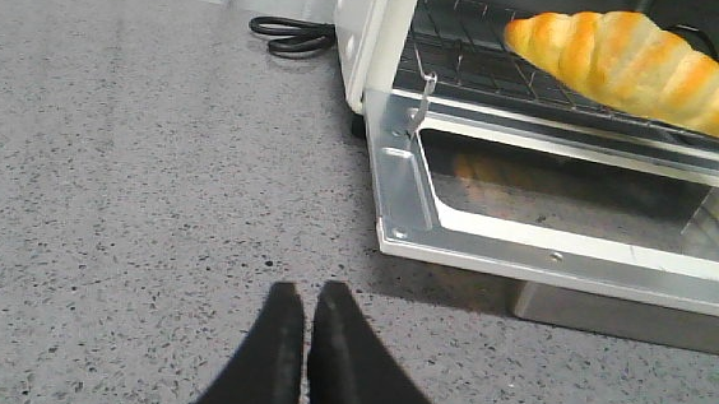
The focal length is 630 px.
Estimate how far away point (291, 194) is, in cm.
36.6
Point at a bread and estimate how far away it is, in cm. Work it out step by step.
Position in the image: (630, 65)
Endpoints: (604, 103), (634, 13)
Size in the image = √((634 − 604)² + (103 − 13)²) = 95 px
Real size ≈ 5.8 cm
Depth = focal length × real size / size in the image = 630 × 5.8 / 95 = 38.5 cm
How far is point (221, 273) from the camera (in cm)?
29.3
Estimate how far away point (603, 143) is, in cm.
42.4
